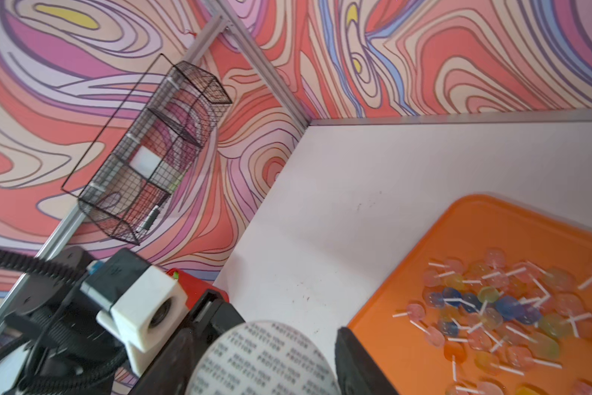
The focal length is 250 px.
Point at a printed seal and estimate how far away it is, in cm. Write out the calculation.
Pixel: (263, 372)
Edges: (193, 372), (333, 372)
Span in pixels = 333 - 193 = 140 px
Real span ≈ 4.2 cm
Depth = focal length * real span / span in pixels = 250 * 4.2 / 140 = 7.5 cm
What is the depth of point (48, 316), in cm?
19.2
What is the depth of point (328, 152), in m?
0.69
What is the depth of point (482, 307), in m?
0.31
